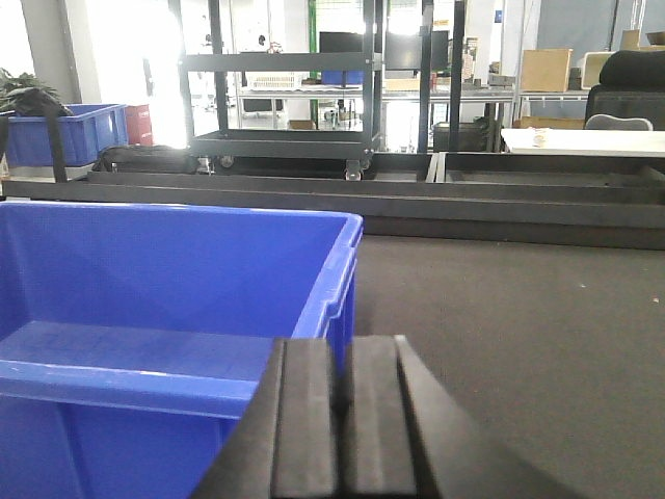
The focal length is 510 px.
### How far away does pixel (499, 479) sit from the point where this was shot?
69 millimeters

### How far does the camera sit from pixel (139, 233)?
664 millimeters

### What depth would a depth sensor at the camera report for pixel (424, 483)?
71 millimeters

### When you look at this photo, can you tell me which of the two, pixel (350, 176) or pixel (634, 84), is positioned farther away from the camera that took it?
pixel (634, 84)

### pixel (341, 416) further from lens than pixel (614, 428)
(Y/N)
N

